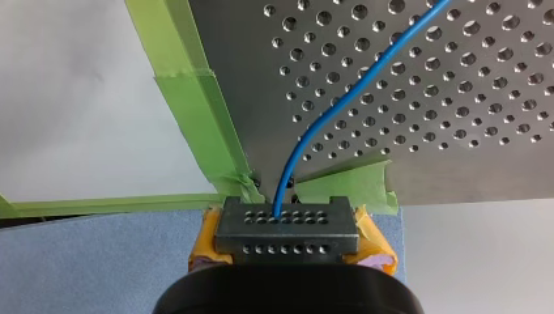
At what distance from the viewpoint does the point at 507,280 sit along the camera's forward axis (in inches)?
18.53

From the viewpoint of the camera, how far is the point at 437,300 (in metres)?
0.53

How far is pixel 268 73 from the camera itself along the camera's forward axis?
10.27 inches

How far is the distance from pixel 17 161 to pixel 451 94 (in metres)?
0.38

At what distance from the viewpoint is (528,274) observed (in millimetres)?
455

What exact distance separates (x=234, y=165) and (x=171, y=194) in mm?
87

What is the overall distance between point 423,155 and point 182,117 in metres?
0.18

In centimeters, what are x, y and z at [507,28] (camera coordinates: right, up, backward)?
(12.8, 7.8, -22.1)

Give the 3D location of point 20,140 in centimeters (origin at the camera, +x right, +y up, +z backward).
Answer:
(-22.7, 2.4, -34.7)

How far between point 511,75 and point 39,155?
1.243ft

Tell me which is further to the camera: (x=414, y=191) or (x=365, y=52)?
(x=414, y=191)

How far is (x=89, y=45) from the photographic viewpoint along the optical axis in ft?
0.87

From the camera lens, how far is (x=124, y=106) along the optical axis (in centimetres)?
30.1

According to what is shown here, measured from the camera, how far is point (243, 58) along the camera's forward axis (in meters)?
0.25

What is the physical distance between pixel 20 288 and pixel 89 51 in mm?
365

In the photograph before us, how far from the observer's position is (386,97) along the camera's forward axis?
0.862 ft

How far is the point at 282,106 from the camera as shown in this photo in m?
0.28

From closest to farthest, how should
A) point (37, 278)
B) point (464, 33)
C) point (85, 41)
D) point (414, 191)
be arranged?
point (464, 33) < point (85, 41) < point (414, 191) < point (37, 278)

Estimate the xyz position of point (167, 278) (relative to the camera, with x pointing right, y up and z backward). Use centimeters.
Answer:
(-13.1, -13.0, -46.7)

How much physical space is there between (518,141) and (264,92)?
181mm

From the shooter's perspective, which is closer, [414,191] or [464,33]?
[464,33]

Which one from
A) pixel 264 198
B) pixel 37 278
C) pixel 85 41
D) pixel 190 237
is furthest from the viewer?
pixel 37 278

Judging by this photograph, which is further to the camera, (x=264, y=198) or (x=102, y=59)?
(x=264, y=198)
